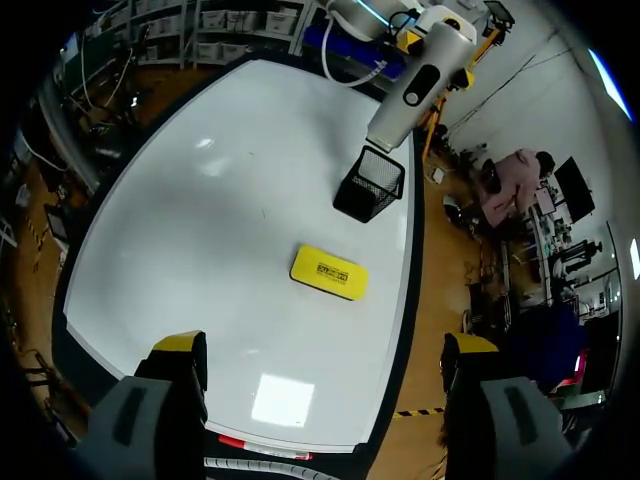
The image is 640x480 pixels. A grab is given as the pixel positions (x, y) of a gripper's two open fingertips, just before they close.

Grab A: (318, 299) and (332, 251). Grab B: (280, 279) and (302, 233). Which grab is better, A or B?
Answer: A

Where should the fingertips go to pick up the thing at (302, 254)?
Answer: [[320, 299], [335, 254]]

